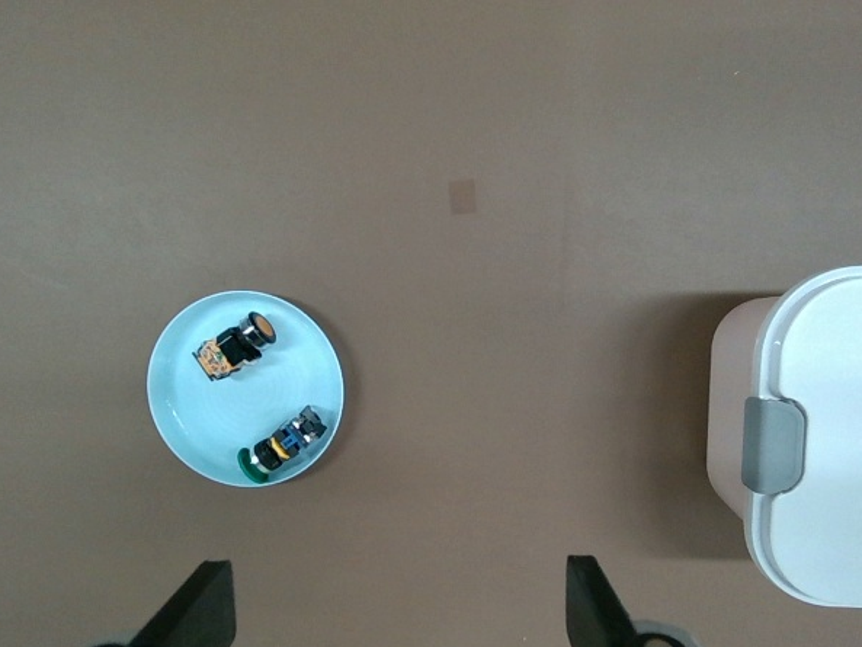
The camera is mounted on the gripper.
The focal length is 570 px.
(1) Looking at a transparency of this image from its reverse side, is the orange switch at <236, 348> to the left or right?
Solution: Right.
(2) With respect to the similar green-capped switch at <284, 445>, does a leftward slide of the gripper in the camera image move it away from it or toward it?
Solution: Toward it.
